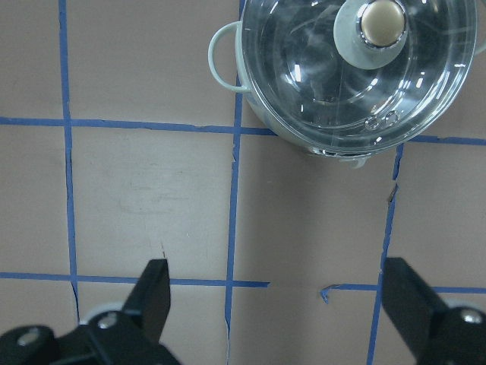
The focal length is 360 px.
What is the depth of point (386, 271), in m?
0.139
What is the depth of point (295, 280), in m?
0.555
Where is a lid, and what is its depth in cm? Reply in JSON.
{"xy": [342, 90], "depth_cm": 45.1}
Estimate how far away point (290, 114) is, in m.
0.377
